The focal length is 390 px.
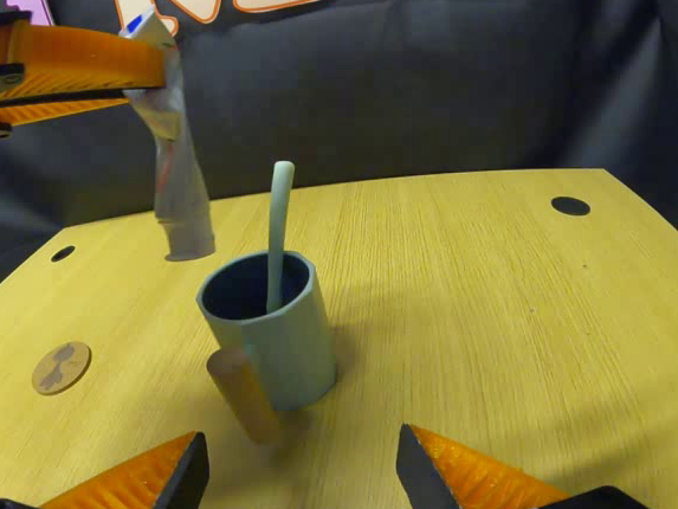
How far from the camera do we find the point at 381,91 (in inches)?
20.29

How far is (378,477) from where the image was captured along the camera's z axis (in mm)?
194

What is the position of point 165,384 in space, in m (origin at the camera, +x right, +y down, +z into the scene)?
(-0.151, 0.128, 0.289)

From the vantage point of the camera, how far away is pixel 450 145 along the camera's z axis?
0.560m

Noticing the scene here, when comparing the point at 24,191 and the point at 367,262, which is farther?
the point at 24,191

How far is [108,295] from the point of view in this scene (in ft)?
1.438

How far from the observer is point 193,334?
1.138ft

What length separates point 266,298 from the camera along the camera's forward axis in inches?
10.74

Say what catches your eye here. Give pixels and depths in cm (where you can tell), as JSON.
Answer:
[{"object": "brown handle", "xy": [246, 399], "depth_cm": 18.1}, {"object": "pale green toothbrush", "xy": [279, 221], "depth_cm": 23.9}, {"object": "white toothpaste tube", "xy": [178, 174]}]

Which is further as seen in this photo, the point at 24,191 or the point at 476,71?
the point at 24,191

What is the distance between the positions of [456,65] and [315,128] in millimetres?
246

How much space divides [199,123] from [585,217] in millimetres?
595

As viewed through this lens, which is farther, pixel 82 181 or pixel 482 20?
pixel 82 181

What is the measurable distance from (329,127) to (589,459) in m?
0.564

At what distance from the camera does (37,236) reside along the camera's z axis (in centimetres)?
62.3

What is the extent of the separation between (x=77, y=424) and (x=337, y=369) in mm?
245

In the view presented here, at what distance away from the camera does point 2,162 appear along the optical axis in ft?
1.611

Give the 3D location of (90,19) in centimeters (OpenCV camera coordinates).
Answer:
(-40.0, -47.0, 41.6)
